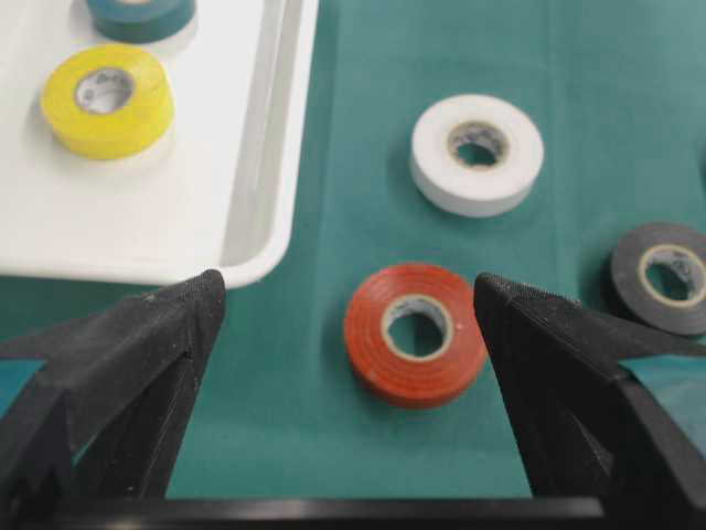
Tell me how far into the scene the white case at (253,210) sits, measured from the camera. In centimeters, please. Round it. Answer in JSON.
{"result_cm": 41}
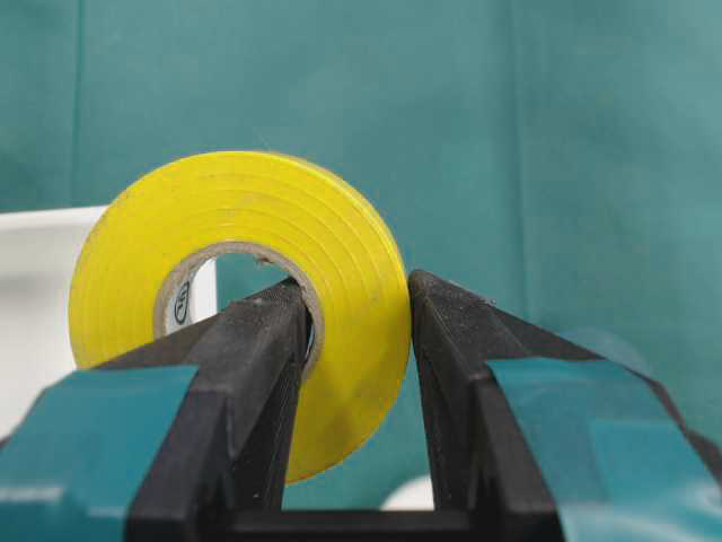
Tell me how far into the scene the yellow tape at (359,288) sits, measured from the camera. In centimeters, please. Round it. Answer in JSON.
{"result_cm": 15}
